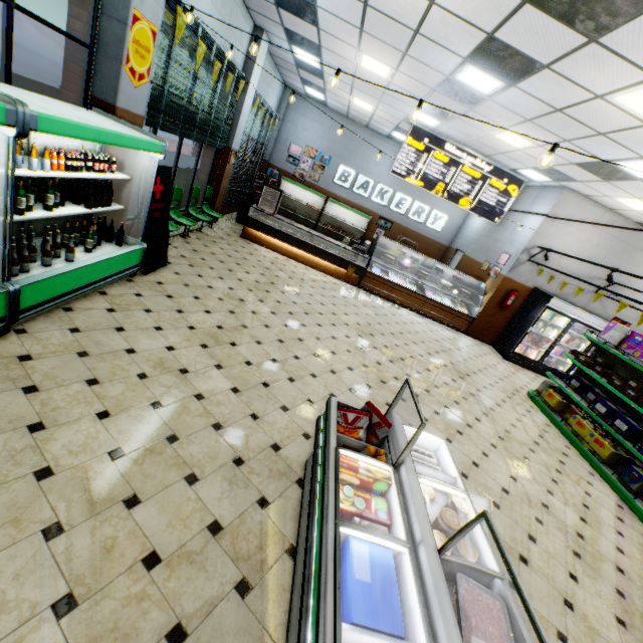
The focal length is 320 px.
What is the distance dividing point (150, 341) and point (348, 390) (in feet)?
9.05

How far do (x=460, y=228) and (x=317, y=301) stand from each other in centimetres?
1000

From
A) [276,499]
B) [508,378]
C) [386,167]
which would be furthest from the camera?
[386,167]

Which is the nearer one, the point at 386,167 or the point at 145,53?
the point at 145,53

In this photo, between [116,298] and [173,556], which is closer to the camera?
[173,556]

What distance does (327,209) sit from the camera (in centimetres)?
1441

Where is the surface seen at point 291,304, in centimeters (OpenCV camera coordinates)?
(-63, -35, 683)

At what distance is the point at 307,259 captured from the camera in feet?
33.1

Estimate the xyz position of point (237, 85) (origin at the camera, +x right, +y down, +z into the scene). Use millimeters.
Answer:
(-2088, -5863, 8000)

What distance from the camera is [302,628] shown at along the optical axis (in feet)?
5.39

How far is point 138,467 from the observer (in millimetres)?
2549

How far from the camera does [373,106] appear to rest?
9.98m

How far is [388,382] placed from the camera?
219 inches

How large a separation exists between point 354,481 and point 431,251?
562 inches

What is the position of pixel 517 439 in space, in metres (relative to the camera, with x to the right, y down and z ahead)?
(3.48, 2.09, 5.69)

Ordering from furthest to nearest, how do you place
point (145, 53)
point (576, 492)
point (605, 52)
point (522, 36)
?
point (576, 492)
point (145, 53)
point (522, 36)
point (605, 52)

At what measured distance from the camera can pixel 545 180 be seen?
9250mm

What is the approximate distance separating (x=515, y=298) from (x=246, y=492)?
10396 mm

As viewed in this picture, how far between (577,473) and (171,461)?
6.44m

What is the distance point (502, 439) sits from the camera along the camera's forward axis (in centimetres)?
546

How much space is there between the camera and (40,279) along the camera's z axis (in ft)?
10.4

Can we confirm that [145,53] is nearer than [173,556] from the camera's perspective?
No

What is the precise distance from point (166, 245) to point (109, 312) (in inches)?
83.9
